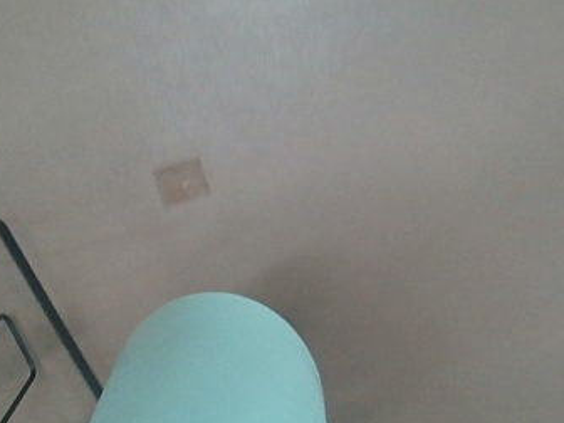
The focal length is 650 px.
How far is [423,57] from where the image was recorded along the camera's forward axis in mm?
377

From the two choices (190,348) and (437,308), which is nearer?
(190,348)

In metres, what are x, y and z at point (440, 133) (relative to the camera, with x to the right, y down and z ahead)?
(0.090, -0.044, 0.382)

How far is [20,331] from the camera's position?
0.394 metres

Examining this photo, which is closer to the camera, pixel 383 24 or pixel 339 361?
pixel 383 24

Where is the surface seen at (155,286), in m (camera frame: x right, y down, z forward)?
(-0.077, 0.046, 0.392)

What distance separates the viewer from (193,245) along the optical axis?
0.389m

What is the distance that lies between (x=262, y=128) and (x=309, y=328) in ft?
0.405

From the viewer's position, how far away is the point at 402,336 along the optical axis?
398mm

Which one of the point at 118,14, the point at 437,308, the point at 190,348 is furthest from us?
the point at 437,308

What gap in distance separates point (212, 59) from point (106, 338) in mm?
180

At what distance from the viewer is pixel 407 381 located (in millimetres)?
401

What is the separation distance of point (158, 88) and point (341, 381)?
20.9 cm

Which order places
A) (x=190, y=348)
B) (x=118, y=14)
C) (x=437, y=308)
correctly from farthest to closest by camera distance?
1. (x=437, y=308)
2. (x=118, y=14)
3. (x=190, y=348)

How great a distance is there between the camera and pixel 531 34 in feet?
1.234

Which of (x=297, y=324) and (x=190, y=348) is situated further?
(x=297, y=324)

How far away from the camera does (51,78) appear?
37.5 cm

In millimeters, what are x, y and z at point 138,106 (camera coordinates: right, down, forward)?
(-83, -60, 378)

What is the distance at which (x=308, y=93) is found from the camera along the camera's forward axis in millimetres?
378

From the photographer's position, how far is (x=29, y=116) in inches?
14.85

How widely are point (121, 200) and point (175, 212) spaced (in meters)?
0.033

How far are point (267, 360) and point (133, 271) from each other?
0.246 m

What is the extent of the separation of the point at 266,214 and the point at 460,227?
4.53 inches
